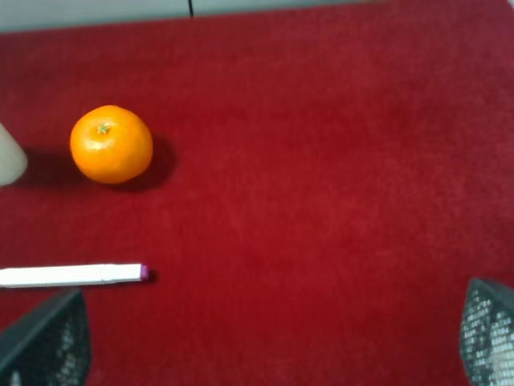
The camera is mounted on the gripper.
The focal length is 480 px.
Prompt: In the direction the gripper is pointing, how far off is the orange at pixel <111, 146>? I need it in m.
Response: 0.33 m

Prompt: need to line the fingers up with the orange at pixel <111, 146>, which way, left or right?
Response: left

